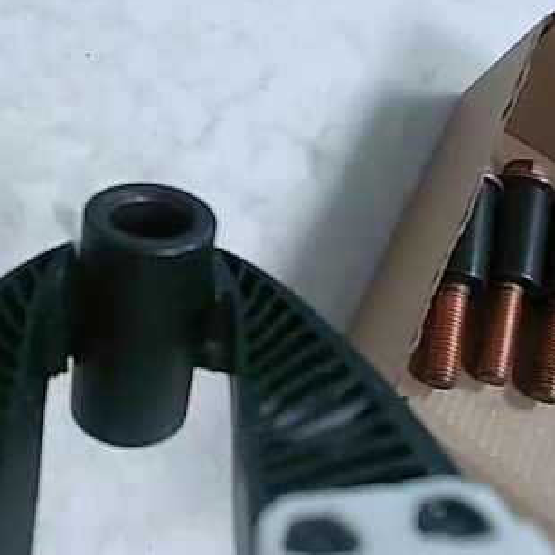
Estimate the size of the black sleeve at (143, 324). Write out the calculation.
Physical size ~ 4.2 cm
Edge pixels: (143, 183), (143, 445)
Size in the image = 445 - 183 = 262 px
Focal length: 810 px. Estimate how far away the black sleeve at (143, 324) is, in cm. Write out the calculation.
Distance from the camera = focal length * physical size / size in the image = 810 * 4.2 / 262 = 13.0 cm
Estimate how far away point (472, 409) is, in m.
0.229
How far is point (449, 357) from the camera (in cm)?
22.5
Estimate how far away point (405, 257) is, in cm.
22.3
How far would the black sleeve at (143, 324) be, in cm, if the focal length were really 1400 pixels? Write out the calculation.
Distance from the camera = focal length * physical size / size in the image = 1400 * 4.2 / 262 = 22.4 cm
